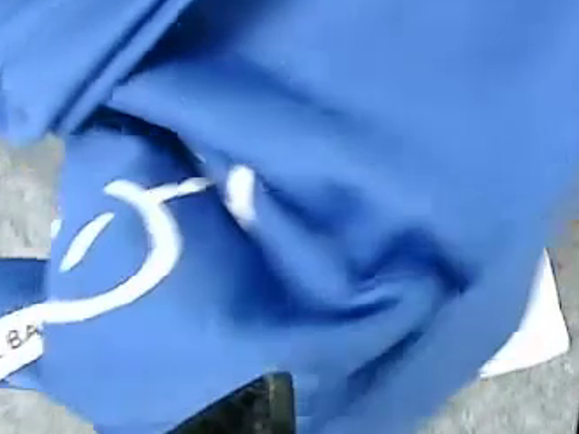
Give me the range from the camera to the spot at (166, 246).
Answer:
17.9 centimeters
Give me the depth of the spot at (53, 211).
Answer:
22.2 centimeters
Which object, the spot at (523, 359) or the spot at (13, 65), has more distance to the camera?
Answer:
the spot at (523, 359)
Work out how far the spot at (166, 246) is from the spot at (53, 211).
Answer:
5.7 centimeters
Report the depth value at the spot at (161, 102).
Answer:
18.1 centimeters
Need depth of the spot at (465, 6) from the camera.
Answer:
17.6 centimeters
